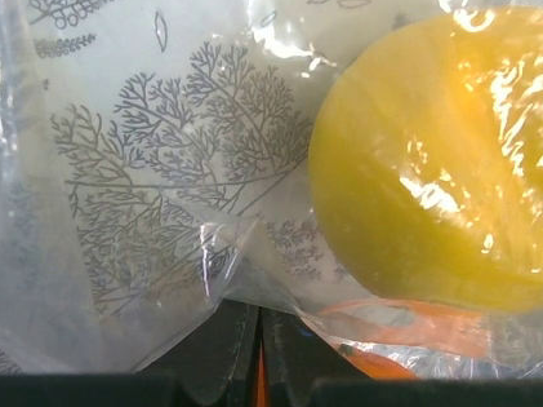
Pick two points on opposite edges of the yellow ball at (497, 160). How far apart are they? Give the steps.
Real size ≈ 5.9 cm
Edge pixels: (497, 8), (497, 310)
Apparent size = 310 - 8 = 302 px
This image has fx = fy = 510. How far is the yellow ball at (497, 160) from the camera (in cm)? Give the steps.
Depth = focal length × real size / apparent size = 510 × 5.9 / 302 = 10.0 cm
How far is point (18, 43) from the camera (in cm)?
8.9
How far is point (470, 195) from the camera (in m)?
0.092
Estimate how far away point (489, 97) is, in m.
0.095
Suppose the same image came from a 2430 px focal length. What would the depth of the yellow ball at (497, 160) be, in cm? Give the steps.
Depth = focal length × real size / apparent size = 2430 × 5.9 / 302 = 47.5 cm
